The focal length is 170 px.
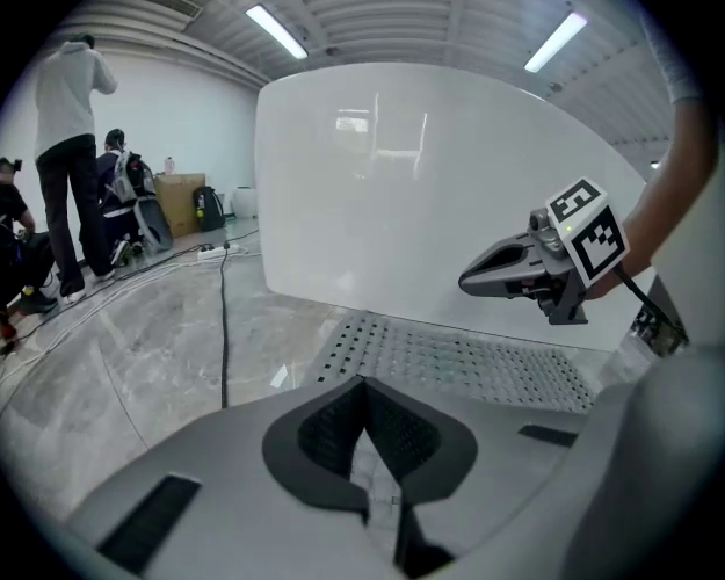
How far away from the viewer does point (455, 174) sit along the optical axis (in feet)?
0.888

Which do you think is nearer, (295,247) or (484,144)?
(484,144)

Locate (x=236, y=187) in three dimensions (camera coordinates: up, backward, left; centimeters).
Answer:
(178.3, -240.1, 218.1)

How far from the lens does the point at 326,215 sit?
1.206 feet

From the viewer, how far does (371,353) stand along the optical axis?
335mm

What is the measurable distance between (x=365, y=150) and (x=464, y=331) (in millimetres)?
471

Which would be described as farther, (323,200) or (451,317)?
(451,317)

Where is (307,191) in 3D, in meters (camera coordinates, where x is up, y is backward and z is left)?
(0.218, -0.352, 0.121)

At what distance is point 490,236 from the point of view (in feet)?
0.992

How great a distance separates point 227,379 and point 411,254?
0.424 metres

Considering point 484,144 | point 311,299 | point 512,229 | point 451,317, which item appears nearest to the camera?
point 484,144

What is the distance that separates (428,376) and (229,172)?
3658 mm

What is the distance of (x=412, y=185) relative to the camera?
0.300 metres

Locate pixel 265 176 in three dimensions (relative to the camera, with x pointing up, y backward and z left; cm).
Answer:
(27.9, -35.7, 23.9)

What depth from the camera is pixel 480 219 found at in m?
0.295

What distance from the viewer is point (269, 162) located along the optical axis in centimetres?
33.8

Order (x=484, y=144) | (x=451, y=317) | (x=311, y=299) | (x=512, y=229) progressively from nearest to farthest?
(x=484, y=144), (x=512, y=229), (x=451, y=317), (x=311, y=299)

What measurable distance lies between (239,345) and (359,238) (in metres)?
0.339

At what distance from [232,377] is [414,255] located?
1.376ft

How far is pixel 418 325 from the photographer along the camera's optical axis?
422mm

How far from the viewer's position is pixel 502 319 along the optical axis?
37.4cm

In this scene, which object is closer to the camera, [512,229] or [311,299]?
[512,229]

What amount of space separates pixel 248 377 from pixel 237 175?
3574 mm
